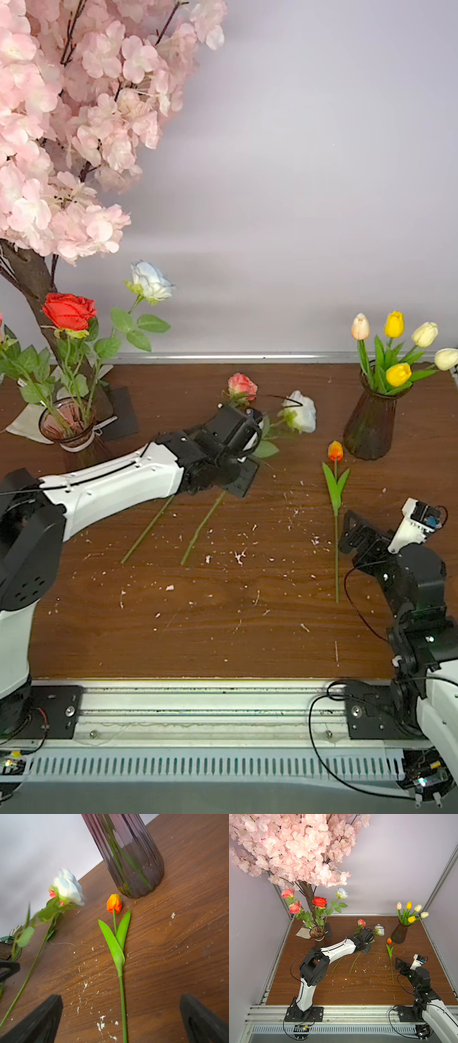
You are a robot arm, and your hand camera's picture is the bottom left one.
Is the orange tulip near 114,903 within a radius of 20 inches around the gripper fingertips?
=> yes
